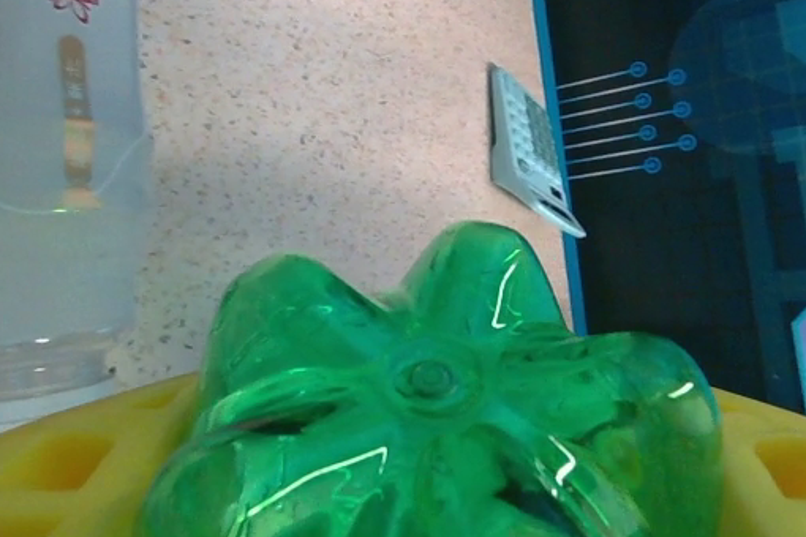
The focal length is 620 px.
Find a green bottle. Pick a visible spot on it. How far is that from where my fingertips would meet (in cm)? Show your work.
Where the fingertips would meet: pixel (428, 409), depth ≈ 9.3 cm
Green bottle: pixel (429, 422), depth ≈ 6.3 cm
Ahead = object depth − fingertip depth = 6.3 − 9.3 = -3.0 cm
Right of the fingertips ≈ 0.0 cm
Down from the fingertips ≈ -1.0 cm
Straight-line distance = √(ahead² + right² + down²) = √((-3.0)² + 0.0² + (-1.0)²) = 3.2 cm
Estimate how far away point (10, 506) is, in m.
0.058
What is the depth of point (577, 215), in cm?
71.7
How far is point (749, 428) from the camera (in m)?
0.072
